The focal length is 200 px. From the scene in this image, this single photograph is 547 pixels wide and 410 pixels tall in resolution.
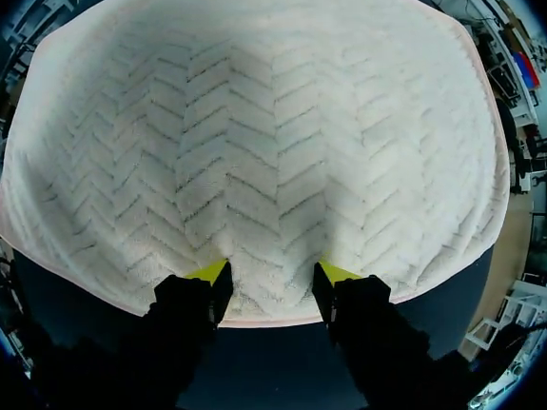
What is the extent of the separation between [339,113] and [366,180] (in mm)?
43

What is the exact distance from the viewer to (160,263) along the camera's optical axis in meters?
0.103

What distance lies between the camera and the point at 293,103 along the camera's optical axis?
0.107 meters

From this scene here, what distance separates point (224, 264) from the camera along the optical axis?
9.6 cm

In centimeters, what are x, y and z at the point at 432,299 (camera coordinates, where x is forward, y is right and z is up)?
(11.5, 13.3, -8.2)

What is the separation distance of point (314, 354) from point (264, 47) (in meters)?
0.220

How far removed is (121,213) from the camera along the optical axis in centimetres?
10.3

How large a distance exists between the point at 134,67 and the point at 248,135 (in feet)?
0.397

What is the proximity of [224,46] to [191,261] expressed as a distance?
144 mm

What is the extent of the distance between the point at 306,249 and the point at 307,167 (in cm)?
4.4

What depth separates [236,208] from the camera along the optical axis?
0.342 ft

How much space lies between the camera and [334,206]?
10.6cm

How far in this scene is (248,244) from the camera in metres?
0.104

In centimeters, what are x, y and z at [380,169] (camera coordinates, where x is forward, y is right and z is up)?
(10.7, 6.4, 2.1)

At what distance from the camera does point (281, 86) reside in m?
0.107

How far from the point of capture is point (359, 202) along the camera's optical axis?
10.7 centimetres

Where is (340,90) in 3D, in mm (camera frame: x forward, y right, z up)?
(108, 43, 73)

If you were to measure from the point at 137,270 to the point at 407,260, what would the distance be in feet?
0.578
